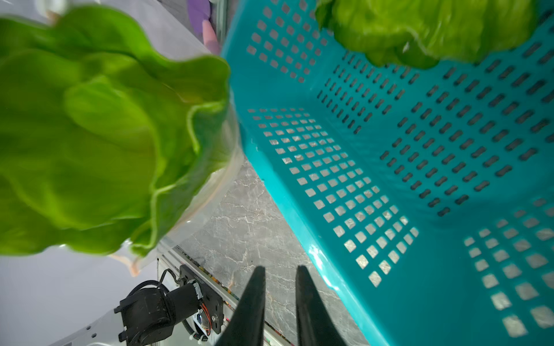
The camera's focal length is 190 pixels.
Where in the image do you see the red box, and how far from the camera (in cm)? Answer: red box not visible
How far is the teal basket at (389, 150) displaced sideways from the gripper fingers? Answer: right by 10cm
